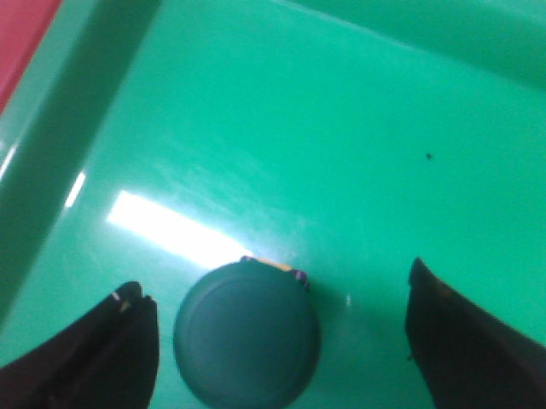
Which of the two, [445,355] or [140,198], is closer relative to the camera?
[445,355]

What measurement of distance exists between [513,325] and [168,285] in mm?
145

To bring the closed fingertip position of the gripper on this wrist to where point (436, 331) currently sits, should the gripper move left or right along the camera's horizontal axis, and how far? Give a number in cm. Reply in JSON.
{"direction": "right", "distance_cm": 3.5}

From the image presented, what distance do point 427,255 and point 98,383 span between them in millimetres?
140

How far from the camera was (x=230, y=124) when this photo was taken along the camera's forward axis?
0.646ft

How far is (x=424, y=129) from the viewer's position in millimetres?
193

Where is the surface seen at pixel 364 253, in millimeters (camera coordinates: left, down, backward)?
(-41, 25, -182)

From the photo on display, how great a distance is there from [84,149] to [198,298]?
116 millimetres

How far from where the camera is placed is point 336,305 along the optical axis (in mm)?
177

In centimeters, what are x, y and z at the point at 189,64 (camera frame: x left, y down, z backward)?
(3.9, -6.3, -20.5)

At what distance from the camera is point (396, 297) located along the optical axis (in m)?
0.177

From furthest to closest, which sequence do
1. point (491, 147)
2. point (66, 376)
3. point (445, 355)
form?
point (491, 147) → point (445, 355) → point (66, 376)

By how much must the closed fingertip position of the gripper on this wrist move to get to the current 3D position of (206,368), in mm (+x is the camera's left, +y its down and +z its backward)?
(19, 11, 13)

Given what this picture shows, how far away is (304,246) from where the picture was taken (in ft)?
0.601

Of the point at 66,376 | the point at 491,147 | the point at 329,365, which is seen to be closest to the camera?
the point at 66,376

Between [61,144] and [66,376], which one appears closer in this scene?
[66,376]

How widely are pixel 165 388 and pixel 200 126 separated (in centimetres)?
11.4

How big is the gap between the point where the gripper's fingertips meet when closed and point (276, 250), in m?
0.067

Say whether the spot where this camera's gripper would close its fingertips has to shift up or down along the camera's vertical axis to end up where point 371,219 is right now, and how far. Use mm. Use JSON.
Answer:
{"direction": "up", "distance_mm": 21}

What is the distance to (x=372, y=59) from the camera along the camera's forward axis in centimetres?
20.1

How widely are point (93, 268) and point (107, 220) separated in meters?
0.022

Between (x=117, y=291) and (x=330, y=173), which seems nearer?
(x=117, y=291)

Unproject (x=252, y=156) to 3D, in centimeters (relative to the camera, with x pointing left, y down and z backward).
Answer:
(0.8, -1.8, -19.3)

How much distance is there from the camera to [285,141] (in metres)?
0.194

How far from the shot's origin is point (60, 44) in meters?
0.176

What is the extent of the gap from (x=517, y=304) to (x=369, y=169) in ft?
0.273

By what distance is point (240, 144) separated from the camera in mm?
195
